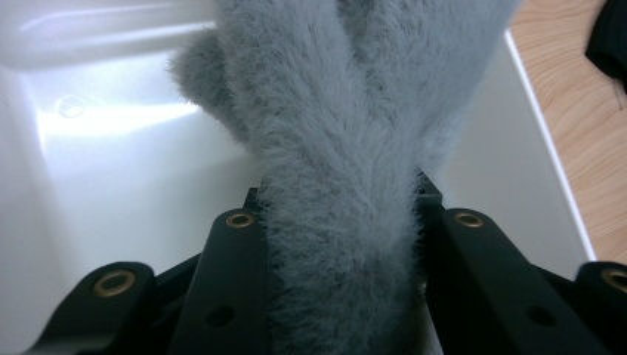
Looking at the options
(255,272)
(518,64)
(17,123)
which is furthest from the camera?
(518,64)

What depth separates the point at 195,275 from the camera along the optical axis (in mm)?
59

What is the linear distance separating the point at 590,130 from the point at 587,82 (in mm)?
51

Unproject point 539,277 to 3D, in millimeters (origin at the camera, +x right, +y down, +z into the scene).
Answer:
(41, 18, 58)

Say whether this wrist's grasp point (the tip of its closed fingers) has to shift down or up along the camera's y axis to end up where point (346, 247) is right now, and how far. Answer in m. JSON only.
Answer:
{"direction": "down", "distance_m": 0.021}

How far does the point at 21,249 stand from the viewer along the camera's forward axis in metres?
0.137

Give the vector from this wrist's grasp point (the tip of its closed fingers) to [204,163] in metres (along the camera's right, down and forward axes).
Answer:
(-0.062, -0.003, 0.061)

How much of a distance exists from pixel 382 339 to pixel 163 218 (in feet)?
0.411

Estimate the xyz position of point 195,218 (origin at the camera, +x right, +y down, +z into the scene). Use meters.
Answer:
(-0.060, 0.021, 0.164)

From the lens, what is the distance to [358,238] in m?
0.074

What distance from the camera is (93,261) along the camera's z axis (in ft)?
0.481

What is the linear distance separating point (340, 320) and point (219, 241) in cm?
3.2

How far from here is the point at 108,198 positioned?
0.497 ft

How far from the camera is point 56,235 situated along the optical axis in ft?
0.467

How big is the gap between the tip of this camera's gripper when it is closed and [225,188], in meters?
0.082

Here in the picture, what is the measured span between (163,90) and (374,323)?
154mm

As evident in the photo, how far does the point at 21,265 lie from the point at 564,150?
0.380 m

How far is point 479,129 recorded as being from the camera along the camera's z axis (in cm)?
25.0

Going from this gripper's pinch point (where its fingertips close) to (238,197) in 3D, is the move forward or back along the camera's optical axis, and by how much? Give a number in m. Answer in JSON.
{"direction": "forward", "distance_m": 0.065}

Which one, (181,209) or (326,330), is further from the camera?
(181,209)

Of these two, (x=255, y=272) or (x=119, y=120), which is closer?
(x=255, y=272)

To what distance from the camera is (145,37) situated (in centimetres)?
16.9

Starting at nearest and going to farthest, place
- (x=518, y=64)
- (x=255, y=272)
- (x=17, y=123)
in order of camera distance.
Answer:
(x=255, y=272) < (x=17, y=123) < (x=518, y=64)

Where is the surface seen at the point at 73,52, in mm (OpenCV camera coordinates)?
(-118, -62, 156)

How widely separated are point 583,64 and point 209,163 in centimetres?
36.5

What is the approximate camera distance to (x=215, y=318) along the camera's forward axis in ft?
0.168

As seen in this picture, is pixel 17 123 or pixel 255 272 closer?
pixel 255 272
